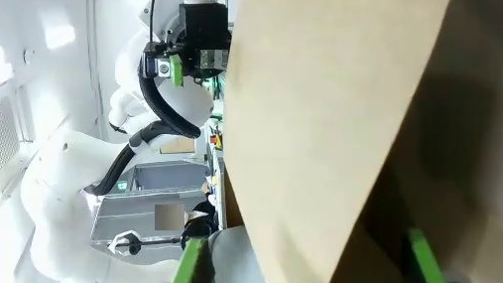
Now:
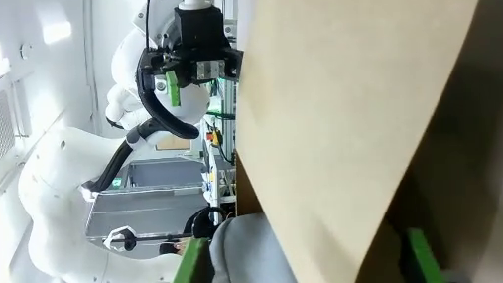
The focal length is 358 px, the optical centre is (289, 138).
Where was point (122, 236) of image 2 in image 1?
[127, 240]
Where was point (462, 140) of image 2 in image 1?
[445, 158]
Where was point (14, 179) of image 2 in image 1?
[18, 183]
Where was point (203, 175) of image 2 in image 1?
[208, 178]
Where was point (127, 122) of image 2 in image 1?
[130, 127]
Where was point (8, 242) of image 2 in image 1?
[13, 247]
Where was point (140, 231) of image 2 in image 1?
[145, 235]
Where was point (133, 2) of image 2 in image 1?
[136, 5]
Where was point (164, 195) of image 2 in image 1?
[169, 198]
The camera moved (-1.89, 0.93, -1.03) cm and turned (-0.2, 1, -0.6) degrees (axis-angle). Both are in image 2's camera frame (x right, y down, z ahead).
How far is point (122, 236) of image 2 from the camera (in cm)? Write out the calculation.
Match in image 1: (127, 240)
Lens distortion: too large to triangulate
Depth by eye ≈ 218.2 cm
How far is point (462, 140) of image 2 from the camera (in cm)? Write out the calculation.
Match in image 1: (445, 158)
Lens distortion: too large to triangulate
Depth by eye ≈ 17.9 cm
